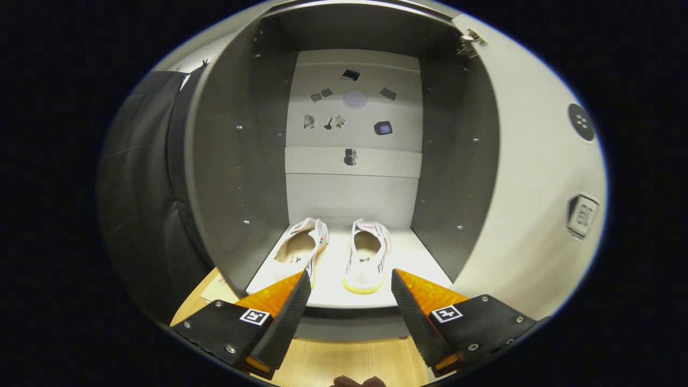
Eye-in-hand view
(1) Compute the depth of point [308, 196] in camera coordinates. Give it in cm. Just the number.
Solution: 44.0
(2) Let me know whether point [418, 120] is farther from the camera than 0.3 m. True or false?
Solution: true
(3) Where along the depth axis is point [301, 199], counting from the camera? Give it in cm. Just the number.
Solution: 44.2
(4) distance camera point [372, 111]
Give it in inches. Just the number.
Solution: 14.9
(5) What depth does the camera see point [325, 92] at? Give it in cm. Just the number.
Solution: 35.9
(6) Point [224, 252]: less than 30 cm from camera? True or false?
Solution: true
